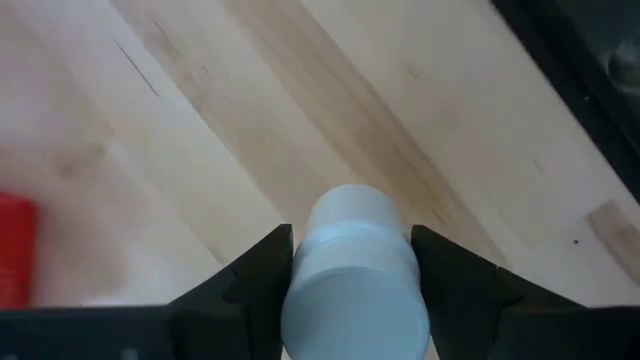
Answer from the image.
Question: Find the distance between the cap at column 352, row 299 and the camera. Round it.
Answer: 8 centimetres.

